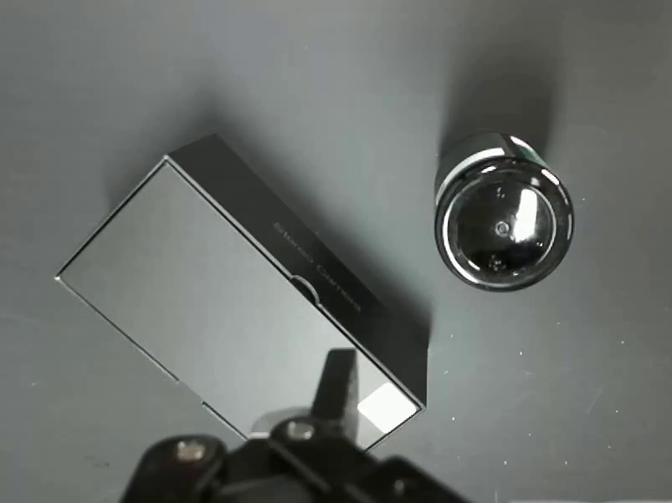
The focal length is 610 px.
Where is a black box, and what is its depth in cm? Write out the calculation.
Position in the image: (223, 302)
Opposite edges: (127, 197), (389, 433)
Apparent size = √((389 − 127)² + (433 − 197)²) = 353 px
Actual size ≈ 19.6 cm
Depth = focal length × actual size ÷ apparent size = 610 × 19.6 ÷ 353 = 33.9 cm
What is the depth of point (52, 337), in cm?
44.1
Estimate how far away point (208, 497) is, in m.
0.097
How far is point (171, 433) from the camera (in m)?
0.470
